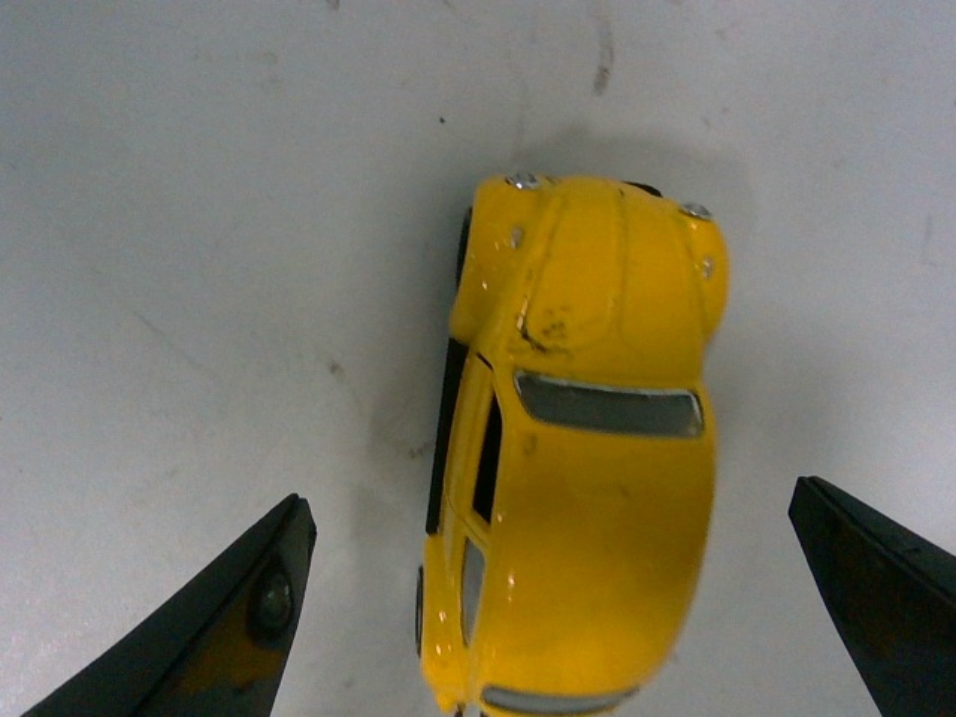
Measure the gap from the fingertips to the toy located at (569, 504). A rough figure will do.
2 centimeters.
